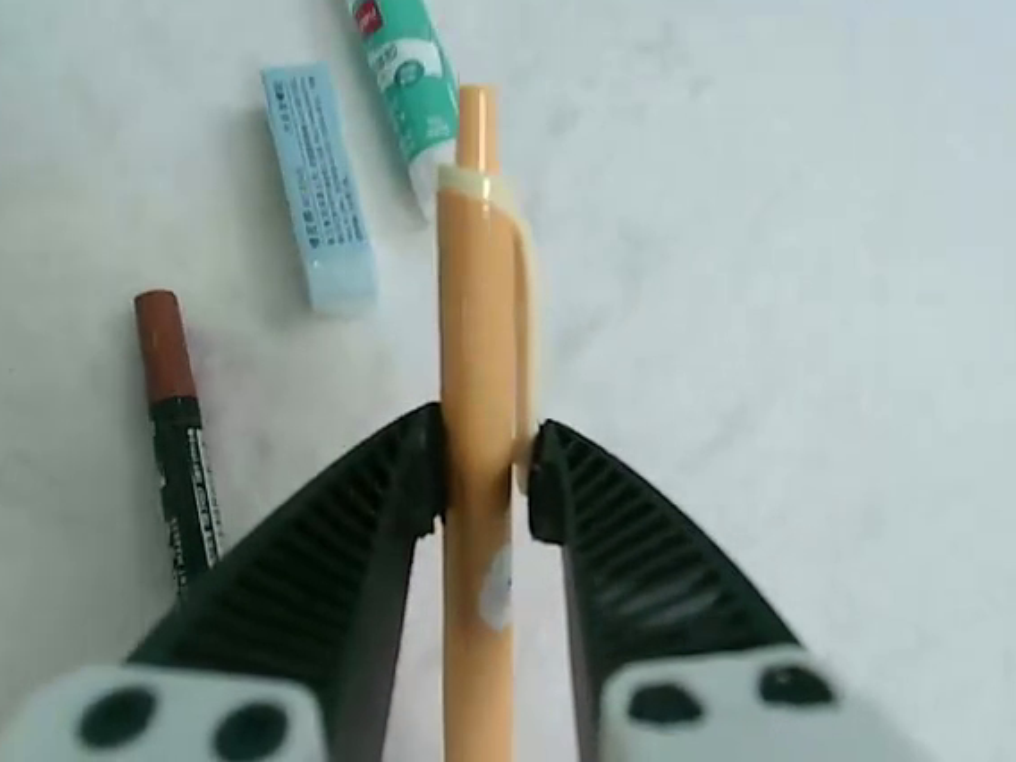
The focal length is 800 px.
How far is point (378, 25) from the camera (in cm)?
24.1
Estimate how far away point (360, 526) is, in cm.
11.1
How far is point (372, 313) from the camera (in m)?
0.222
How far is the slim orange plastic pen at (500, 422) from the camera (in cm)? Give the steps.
Actual size ≈ 1.7 cm
Endpoints: (442, 423), (535, 422)
Apparent size = √((535 − 442)² + (423 − 422)²) = 93 px
Distance = focal length × actual size ÷ apparent size = 800 × 1.7 ÷ 93 = 14.6 cm
